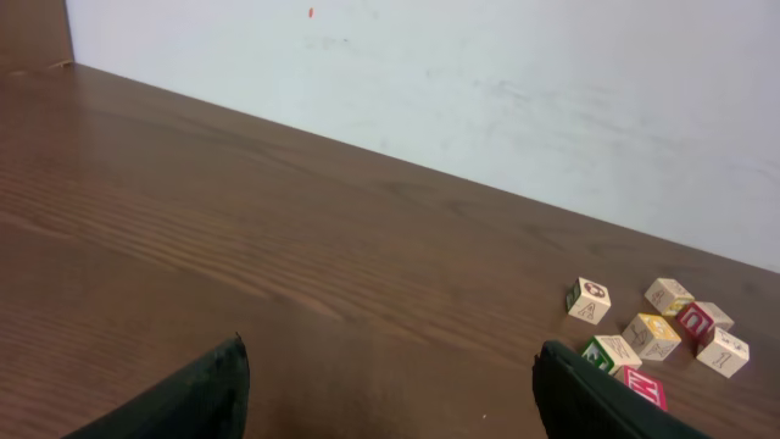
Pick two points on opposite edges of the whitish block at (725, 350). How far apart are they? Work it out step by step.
Real span: about 3.6 cm
Opposite edges: (714, 369), (733, 337)
Apparent span = sqrt((733 - 714)^2 + (369 - 337)^2) = 37 px
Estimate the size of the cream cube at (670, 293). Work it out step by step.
Real span: about 3.8 cm
Opposite edges: (656, 308), (681, 284)
Apparent span = sqrt((681 - 656)^2 + (308 - 284)^2) = 35 px
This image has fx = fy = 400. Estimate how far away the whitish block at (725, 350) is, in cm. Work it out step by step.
Distance from the camera = focal length * real span / apparent span = 400 * 3.6 / 37 = 38.9 cm
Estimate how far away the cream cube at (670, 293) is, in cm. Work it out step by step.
Distance from the camera = focal length * real span / apparent span = 400 * 3.8 / 35 = 43.4 cm
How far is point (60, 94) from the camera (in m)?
0.506
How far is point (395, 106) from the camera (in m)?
0.570
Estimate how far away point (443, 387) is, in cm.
29.1
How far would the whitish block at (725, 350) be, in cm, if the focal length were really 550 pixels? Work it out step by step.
Distance from the camera = focal length * real span / apparent span = 550 * 3.6 / 37 = 53.5 cm
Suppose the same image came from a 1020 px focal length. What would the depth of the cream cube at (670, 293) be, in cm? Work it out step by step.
Distance from the camera = focal length * real span / apparent span = 1020 * 3.8 / 35 = 110.7 cm
